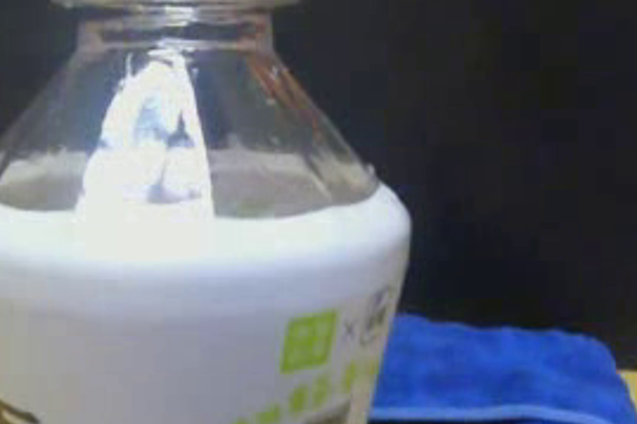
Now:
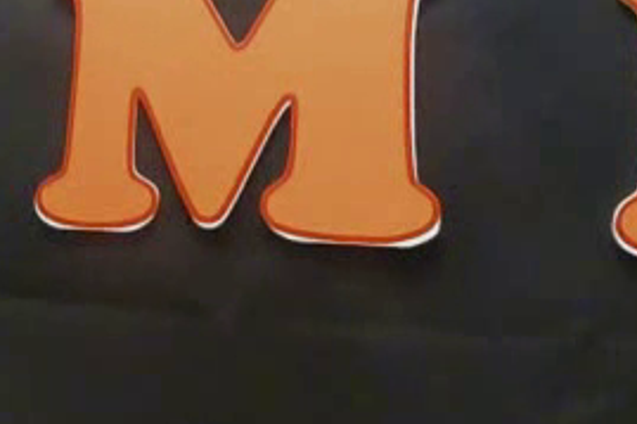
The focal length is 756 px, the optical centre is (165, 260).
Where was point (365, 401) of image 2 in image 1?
out of view
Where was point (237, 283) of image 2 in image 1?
out of view
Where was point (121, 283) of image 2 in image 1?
out of view
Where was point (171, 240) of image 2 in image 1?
out of view
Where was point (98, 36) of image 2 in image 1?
out of view
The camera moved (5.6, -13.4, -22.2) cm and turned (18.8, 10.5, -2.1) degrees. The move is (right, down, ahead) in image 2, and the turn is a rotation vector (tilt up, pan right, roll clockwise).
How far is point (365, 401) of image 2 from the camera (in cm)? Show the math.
In image 1: out of view, so can't triangulate
Depth by eye ≈ 59.9 cm
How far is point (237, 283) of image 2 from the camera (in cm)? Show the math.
In image 1: out of view, so can't triangulate
Depth by eye ≈ 63.0 cm
